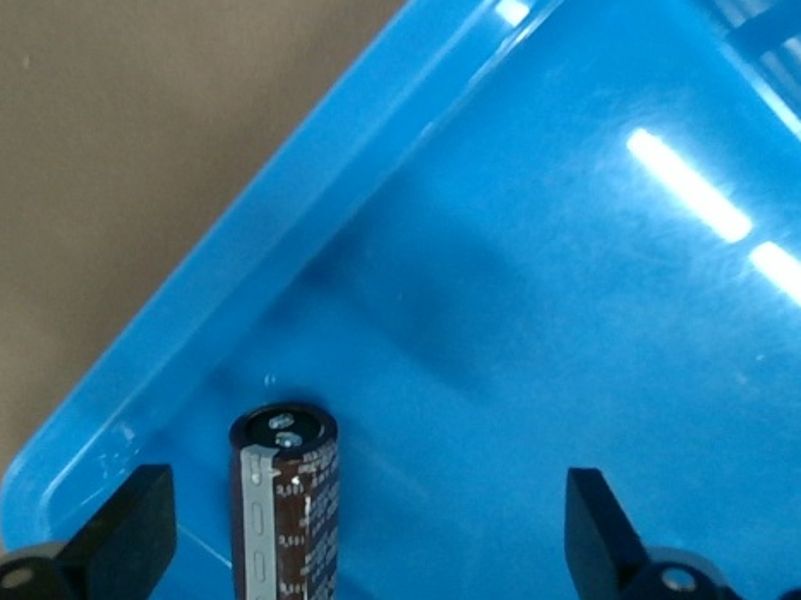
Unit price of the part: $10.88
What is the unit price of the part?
$10.88

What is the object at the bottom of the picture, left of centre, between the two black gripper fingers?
An electrolytic capacitor

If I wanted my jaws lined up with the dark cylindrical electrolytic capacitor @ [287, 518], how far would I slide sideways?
Left: 2.3 cm.

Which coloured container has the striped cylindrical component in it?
The blue bin

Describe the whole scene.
A glossy blue plastic bin sits on a plain brownish surface, with bright light reflections on its right side. A dark brown cylindrical capacitor with a pale stripe and printed markings is inside it, near the lower left. Two black gripper fingers reach in from the bottom of the view.

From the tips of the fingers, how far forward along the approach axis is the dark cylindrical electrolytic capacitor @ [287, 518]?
About 1.4 cm.

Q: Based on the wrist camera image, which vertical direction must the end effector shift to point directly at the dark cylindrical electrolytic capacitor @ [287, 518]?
Down.

